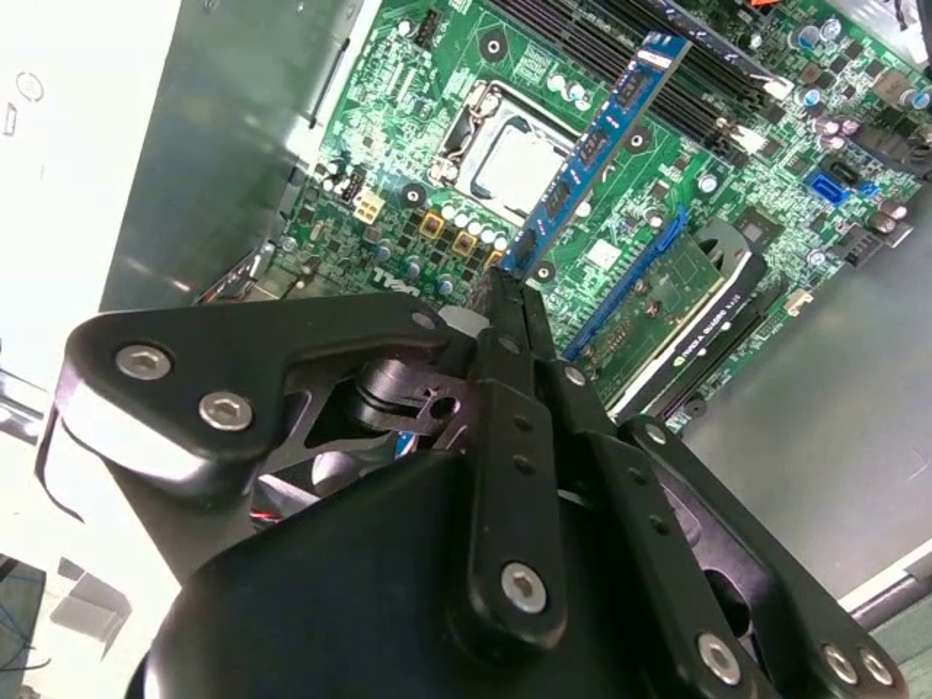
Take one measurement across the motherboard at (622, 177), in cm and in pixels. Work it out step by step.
Physical span ≈ 25.3 cm
Endpoints: (342, 87), (870, 257)
Apparent span = √((870 - 342)² + (257 - 87)²) = 555 px
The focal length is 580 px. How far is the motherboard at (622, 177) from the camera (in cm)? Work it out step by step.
Distance from the camera = focal length × physical span / apparent span = 580 × 25.3 / 555 = 26.4 cm
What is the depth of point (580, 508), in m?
0.094
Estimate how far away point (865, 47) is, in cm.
22.8
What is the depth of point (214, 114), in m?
0.166
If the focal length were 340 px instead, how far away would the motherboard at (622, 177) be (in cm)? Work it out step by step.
Distance from the camera = focal length × physical span / apparent span = 340 × 25.3 / 555 = 15.5 cm
